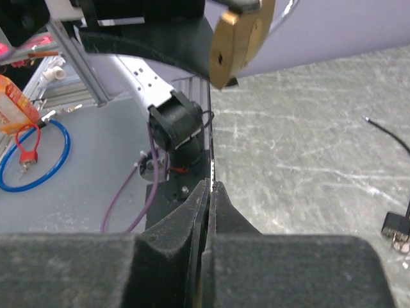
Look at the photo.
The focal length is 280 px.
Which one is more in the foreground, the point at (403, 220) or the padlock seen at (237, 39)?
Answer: The padlock seen at (237, 39) is closer to the camera.
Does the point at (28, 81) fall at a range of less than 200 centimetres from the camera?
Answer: yes
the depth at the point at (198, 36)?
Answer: The camera is 21.5 centimetres from the point at (198, 36).
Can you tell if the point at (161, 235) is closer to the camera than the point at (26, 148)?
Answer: yes
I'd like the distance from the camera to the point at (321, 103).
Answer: I'd say 59.8 centimetres.
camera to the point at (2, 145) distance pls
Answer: About 77.2 centimetres from the camera.
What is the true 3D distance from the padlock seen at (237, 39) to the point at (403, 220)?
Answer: I get 38.3 centimetres.
